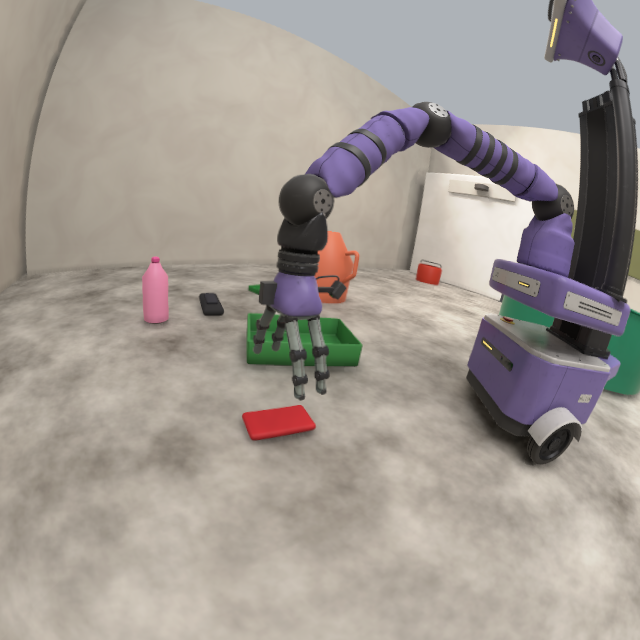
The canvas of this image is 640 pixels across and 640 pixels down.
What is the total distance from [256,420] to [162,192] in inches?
77.85

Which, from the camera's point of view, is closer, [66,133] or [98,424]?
[98,424]

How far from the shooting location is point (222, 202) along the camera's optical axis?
207.8 centimetres

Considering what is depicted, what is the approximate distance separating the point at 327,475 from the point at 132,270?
1.917 m

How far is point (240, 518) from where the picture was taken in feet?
1.076

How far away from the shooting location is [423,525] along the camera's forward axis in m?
0.344

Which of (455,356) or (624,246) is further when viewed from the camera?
(455,356)

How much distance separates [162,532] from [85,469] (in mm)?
187

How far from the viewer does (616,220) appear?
34.0 cm

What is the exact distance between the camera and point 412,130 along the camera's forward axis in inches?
15.36

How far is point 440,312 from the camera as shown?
5.731 ft

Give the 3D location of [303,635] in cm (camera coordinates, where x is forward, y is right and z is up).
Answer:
(17.2, -1.9, -35.5)

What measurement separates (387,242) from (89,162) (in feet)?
11.123

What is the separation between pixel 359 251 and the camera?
328.7 cm

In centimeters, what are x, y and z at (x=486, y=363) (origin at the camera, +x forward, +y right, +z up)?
(64.7, 43.7, -11.4)

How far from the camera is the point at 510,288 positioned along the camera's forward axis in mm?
514

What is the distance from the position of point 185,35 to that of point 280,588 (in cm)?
295.0

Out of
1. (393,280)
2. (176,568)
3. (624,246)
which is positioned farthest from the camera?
(393,280)

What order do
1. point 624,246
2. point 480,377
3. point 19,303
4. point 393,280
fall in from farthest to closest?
point 393,280 → point 19,303 → point 480,377 → point 624,246

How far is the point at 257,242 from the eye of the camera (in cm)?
242.0

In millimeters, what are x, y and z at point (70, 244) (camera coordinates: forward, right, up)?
(1401, -1776, 537)

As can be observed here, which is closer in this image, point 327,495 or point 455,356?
point 327,495

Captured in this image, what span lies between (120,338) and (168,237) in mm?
1433
